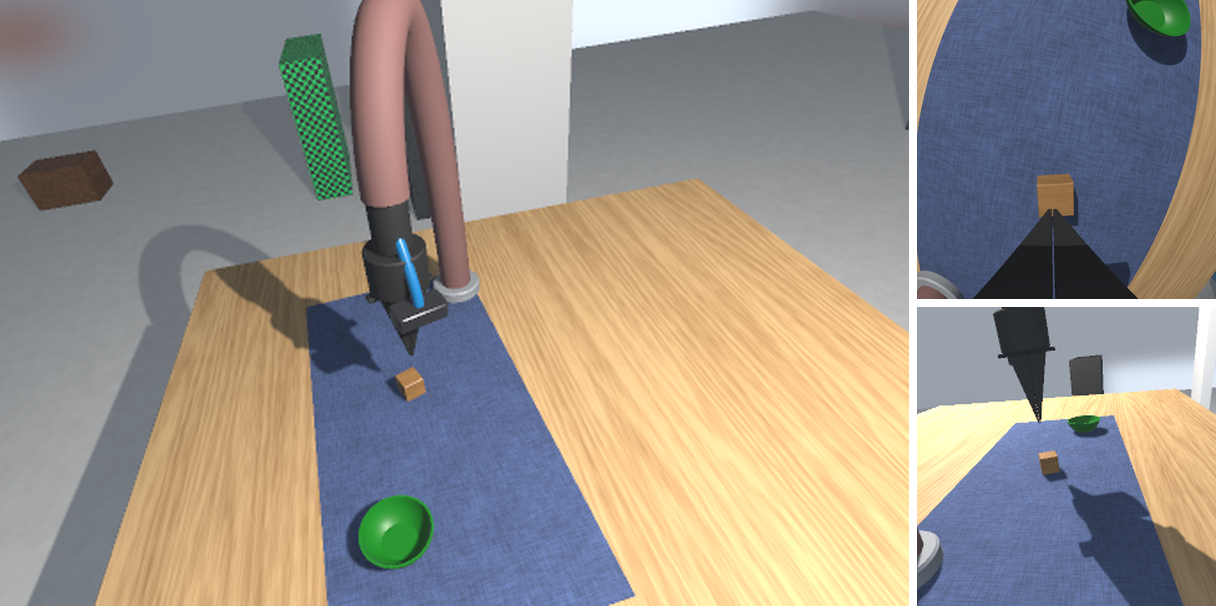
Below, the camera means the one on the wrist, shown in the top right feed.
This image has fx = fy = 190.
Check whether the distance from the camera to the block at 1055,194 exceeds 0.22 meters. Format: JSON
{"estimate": false}
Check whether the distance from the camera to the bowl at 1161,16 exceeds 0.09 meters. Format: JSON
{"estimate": true}
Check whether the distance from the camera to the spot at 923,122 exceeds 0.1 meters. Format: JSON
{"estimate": true}
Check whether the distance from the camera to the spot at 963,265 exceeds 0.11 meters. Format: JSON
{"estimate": true}
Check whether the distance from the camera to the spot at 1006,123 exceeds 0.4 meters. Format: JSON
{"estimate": false}
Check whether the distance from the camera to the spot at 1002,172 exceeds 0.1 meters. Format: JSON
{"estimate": true}
